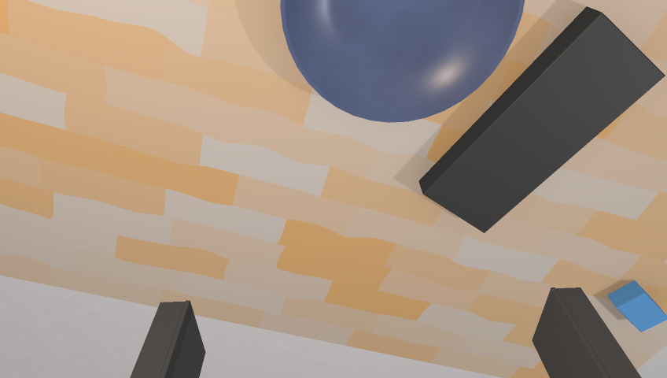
Is it the block at column 637, row 306 or the bowl at column 398, row 51 that's closer to the camera? bowl
Is it more than 830 millimeters from the camera to pixel column 222, row 357? yes
If you stretched a string from the bowl at column 398, row 51 straight to the box at column 541, row 120, how long would it be, in mm? Just the number. 124
Where along the depth axis is pixel column 547, row 180, counting from the camera, in mm? Just the number. 392
From the camera, how far is the box at column 541, row 120, in mm? Just the number. 334
How far is pixel column 502, row 220 from where the picture was taken, in mm? Just the number. 417
